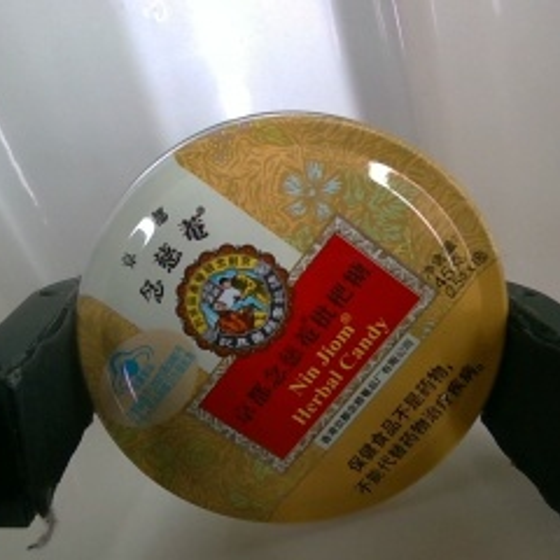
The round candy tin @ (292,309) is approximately 64 millimeters in width.
